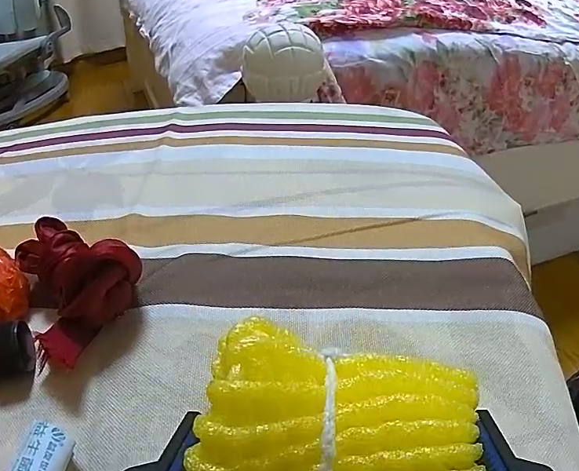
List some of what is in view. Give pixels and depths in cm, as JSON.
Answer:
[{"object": "floral-quilted bed", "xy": [416, 13], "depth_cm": 59.7}, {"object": "striped bedspread", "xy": [259, 202], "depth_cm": 23.5}]

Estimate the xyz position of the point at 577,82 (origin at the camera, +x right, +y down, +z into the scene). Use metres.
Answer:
(0.506, -0.294, 0.733)

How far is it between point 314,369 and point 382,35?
1.897 ft

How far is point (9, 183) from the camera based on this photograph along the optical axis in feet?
0.89

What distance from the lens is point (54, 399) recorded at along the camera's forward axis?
0.482 feet

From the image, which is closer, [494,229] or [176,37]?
[494,229]

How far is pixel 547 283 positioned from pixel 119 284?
1156 mm

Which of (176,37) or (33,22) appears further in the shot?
(33,22)

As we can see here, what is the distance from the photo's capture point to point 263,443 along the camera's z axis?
3.51 inches

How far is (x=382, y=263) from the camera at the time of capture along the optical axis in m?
0.20

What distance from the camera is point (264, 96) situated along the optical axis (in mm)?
518

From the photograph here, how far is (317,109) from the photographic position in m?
0.33

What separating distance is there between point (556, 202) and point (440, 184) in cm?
84.7

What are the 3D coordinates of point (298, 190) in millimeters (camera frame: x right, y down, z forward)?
(4, -23, 244)

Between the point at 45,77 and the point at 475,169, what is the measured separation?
8.100 ft

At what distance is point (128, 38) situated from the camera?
79.12 inches

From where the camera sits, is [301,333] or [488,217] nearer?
[301,333]

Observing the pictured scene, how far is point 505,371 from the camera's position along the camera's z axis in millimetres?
153
